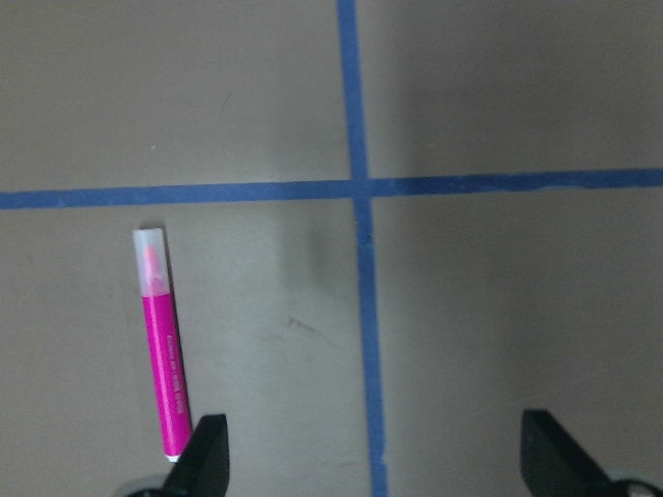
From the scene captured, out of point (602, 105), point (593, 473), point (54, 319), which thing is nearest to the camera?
point (593, 473)

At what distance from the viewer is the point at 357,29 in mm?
251

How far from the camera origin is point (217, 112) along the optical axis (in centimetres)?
26.0

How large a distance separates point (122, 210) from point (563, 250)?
0.799 feet

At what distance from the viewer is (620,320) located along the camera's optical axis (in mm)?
264

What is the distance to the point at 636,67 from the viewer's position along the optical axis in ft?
0.814

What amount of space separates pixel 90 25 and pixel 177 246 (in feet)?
0.415

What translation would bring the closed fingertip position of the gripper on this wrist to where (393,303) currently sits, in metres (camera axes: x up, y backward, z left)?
(0.028, -0.108, -0.020)

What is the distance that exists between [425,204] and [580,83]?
101 millimetres

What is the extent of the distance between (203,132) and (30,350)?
0.541ft

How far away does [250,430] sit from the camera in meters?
0.281

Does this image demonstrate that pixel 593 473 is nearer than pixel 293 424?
Yes

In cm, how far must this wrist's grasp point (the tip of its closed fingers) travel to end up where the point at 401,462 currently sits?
13.8

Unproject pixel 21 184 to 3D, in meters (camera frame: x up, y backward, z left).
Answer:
(0.037, -0.269, 0.176)

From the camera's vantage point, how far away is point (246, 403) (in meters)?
0.279

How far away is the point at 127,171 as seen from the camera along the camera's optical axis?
26.6 centimetres

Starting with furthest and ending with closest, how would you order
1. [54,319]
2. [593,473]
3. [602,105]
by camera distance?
[54,319]
[602,105]
[593,473]

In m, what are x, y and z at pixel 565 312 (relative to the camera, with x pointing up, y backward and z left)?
(-0.034, -0.265, -0.127)

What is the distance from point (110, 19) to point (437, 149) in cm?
18.8

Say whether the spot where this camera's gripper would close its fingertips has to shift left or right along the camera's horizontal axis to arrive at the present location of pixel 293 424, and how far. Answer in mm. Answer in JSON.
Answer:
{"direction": "left", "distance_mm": 36}

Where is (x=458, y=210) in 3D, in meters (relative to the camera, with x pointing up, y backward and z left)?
(0.022, -0.261, -0.067)

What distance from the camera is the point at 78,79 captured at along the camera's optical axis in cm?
26.0

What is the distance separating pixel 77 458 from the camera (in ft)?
0.949

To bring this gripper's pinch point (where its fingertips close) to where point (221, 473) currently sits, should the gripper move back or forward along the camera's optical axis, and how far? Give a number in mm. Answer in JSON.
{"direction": "back", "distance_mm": 23}

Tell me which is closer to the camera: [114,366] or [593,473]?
[593,473]

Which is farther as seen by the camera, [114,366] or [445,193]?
[114,366]

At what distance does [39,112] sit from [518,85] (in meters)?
0.259
